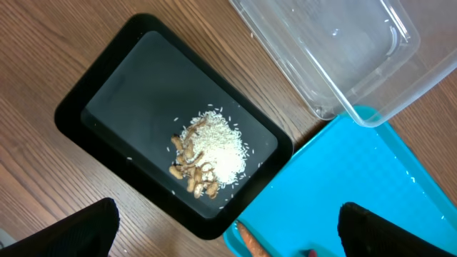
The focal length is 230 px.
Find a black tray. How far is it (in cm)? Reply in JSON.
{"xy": [148, 84], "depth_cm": 32.4}
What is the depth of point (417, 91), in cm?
24.5
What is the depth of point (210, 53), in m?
0.33
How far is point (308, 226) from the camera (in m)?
0.37
